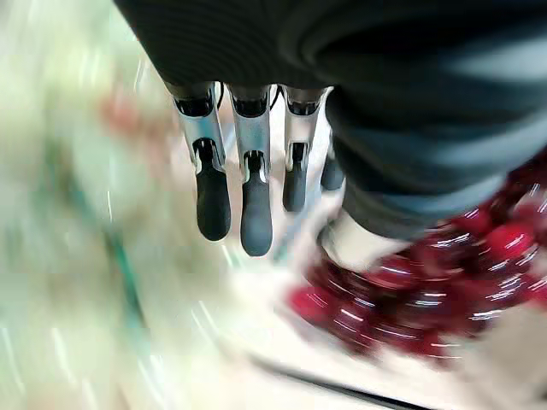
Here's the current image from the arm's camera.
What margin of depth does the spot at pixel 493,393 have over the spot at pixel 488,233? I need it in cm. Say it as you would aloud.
Five centimetres.
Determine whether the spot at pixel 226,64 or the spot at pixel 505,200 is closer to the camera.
The spot at pixel 226,64.
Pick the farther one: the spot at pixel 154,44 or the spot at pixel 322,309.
The spot at pixel 322,309.
